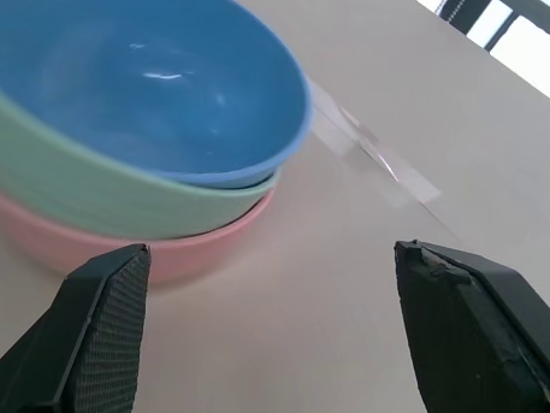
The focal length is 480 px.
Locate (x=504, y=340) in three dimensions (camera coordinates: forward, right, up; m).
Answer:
(0.067, 0.031, -0.018)

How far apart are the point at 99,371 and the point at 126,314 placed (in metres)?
0.016

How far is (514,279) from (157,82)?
211mm

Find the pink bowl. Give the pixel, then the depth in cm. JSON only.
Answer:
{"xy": [90, 245], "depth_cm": 16.5}

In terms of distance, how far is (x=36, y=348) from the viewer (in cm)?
6.1

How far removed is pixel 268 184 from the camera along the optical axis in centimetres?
21.6

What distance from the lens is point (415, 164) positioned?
0.383 meters

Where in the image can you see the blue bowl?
(139, 64)

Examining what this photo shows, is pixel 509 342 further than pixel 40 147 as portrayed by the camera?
No

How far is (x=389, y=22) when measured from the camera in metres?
0.552

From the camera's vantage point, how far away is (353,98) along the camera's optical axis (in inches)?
16.13

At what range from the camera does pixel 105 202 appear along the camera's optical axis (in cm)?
15.6

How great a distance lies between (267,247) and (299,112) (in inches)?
2.95

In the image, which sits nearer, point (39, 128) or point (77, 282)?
point (77, 282)

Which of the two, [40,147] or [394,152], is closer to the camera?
[40,147]

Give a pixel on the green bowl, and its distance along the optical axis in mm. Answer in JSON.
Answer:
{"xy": [41, 154], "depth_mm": 145}

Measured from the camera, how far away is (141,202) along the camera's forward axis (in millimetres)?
158

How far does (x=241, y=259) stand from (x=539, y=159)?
0.363 m

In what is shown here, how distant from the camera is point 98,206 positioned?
0.512 ft

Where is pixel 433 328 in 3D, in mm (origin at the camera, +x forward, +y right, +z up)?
(83, 27, -21)
